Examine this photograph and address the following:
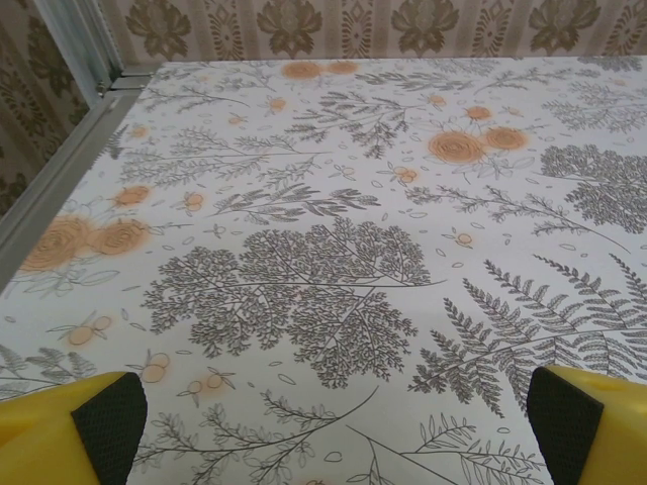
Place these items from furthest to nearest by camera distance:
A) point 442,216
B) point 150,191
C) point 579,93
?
point 579,93
point 150,191
point 442,216

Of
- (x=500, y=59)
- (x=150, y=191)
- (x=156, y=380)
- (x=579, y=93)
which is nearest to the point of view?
(x=156, y=380)

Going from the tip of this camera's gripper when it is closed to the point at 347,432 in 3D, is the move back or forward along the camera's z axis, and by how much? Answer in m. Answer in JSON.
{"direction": "forward", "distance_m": 0.072}

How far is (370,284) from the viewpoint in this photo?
0.22m

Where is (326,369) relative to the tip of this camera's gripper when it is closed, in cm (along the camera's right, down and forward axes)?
(-0.2, 2.5, 9.1)

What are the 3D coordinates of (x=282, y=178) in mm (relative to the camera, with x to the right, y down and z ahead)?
(-31, -46, 279)

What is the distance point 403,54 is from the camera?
0.43 metres

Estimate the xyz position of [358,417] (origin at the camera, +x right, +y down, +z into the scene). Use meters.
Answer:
(0.014, 0.076, 0.170)

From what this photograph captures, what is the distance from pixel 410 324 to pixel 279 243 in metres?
0.09

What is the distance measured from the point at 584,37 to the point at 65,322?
20.79 inches

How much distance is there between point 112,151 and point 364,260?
0.732 ft

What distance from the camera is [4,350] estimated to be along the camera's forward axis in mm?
196

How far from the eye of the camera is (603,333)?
0.19 metres

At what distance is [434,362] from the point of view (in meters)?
0.18

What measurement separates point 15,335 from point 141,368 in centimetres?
7.4

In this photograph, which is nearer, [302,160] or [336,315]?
[336,315]

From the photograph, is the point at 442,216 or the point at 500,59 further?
the point at 500,59

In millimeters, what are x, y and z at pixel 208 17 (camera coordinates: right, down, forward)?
(-125, -238, 412)

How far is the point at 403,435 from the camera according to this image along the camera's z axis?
0.16m

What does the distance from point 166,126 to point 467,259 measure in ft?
0.86

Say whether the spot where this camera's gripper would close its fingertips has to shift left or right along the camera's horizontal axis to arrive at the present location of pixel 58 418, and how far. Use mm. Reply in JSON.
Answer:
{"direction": "left", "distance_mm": 49}

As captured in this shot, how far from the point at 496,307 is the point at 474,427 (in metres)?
0.06

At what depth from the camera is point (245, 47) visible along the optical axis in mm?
433

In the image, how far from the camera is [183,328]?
0.20 metres

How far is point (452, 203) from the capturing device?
25.6 centimetres

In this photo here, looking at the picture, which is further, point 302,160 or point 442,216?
point 302,160

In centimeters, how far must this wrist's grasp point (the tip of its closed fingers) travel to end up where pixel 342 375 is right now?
9.3
